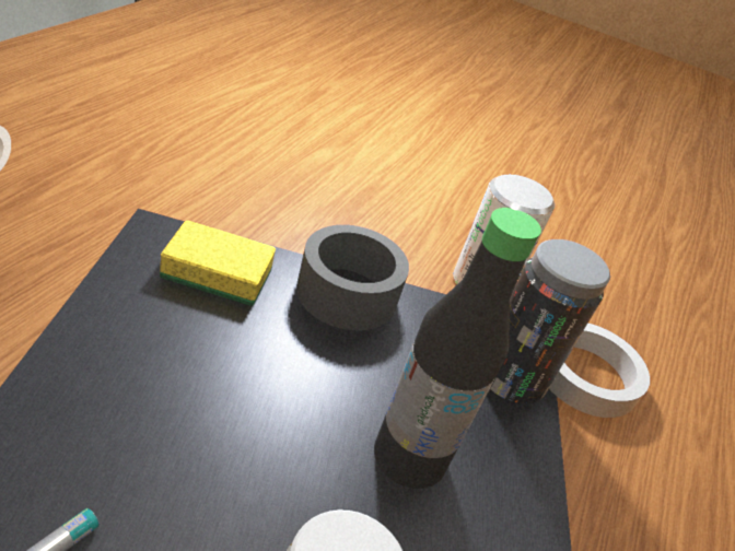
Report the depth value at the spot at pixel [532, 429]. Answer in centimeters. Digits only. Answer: 61
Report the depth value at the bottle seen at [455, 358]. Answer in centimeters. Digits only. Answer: 44
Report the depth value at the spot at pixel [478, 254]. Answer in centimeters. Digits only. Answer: 42
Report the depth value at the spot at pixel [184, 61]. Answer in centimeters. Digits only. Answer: 101
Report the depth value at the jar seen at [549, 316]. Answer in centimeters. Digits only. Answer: 56
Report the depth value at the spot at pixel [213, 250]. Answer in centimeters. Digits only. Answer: 64
